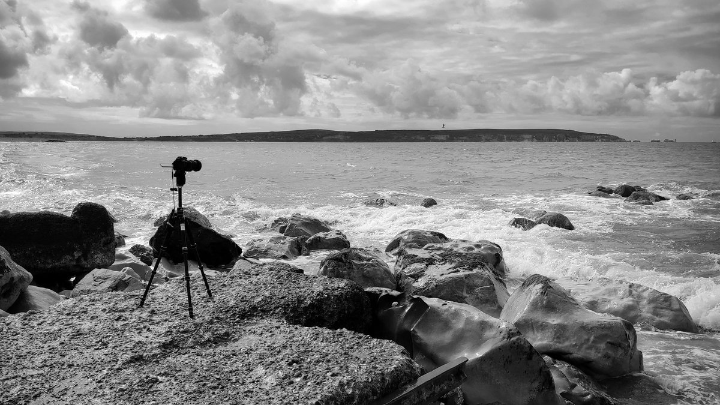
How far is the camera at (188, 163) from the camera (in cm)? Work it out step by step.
Edges: (172, 162), (201, 166)
Real size ≈ 29.1 cm
Size in the image = sqrt((201 - 172)^2 + (166 - 162)^2) = 29 px
Focal length ≈ 490 px
Distance from the camera = focal length * real size / size in the image = 490 * 29.1 / 29 = 491.7 cm
